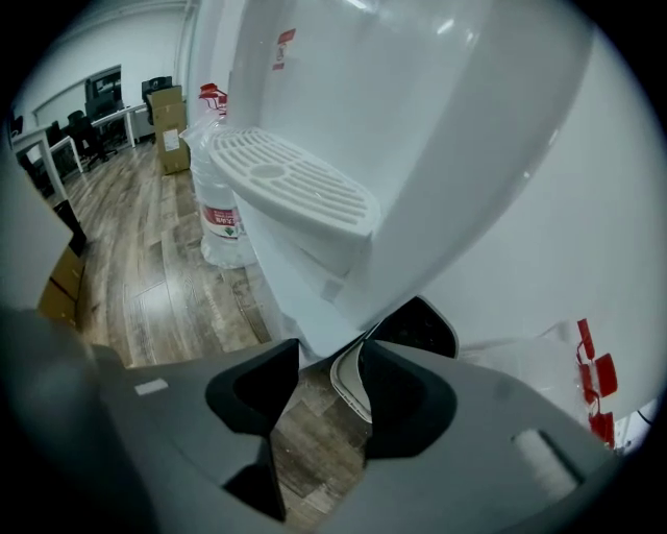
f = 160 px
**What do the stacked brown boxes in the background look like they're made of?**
Cardboard

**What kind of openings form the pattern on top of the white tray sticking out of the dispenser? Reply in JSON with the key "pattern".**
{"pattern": "parallel slots"}

**Compute the depth of the point at column 226, row 161 in camera coordinates.**
Around 7.8 cm.

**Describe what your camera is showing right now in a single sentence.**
My gripper is in front of a white dispenser with a slotted tray, with large clear plastic bottles with red caps on either side and an office with desks, chairs and stacked boxes in the background.

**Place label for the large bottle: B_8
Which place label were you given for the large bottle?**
B_8

